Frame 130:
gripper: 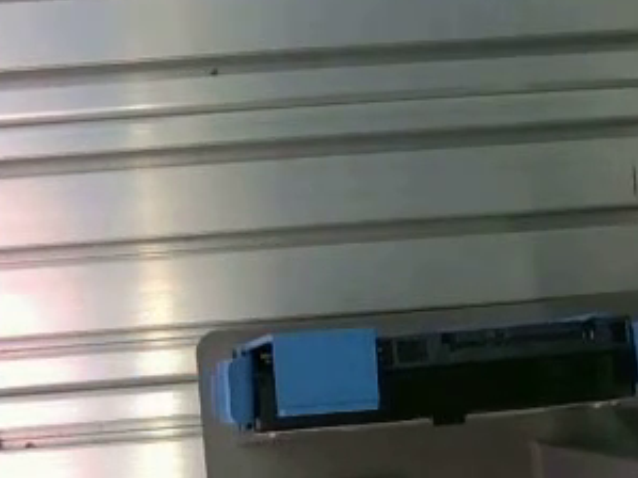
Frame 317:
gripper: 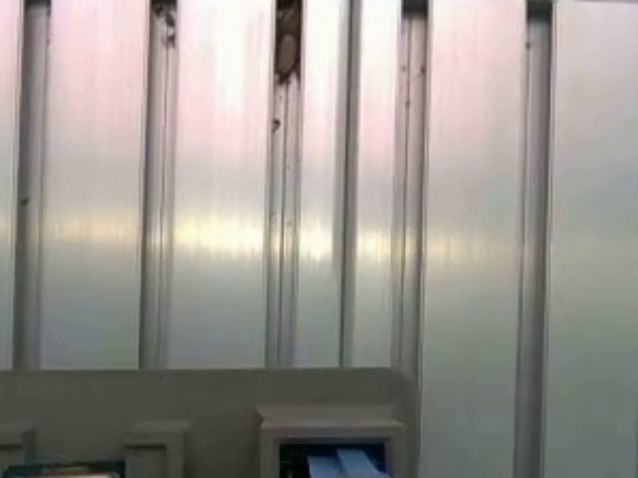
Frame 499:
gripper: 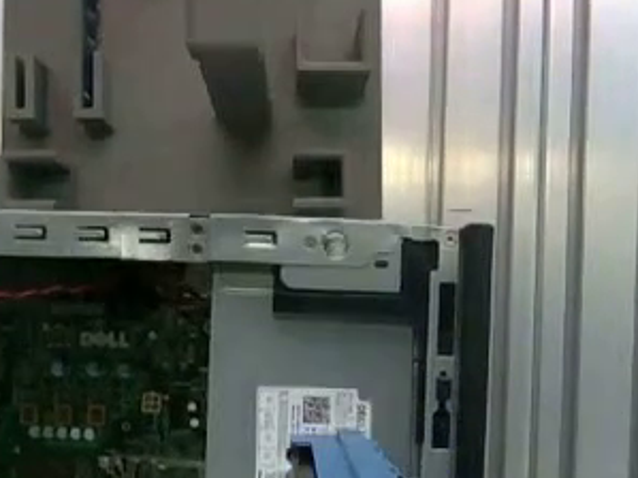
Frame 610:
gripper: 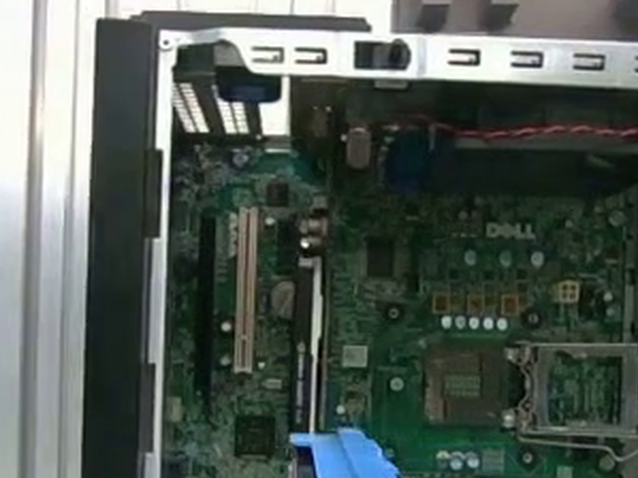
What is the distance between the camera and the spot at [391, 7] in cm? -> 49.1
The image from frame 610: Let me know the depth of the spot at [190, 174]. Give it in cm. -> 45.8
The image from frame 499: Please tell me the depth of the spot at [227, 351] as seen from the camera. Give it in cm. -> 31.3
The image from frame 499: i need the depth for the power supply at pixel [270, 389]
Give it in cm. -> 31.2
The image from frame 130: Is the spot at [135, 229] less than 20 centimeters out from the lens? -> No
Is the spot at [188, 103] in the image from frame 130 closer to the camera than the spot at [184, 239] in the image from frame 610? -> Yes
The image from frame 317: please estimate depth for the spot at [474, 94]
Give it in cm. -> 28.0
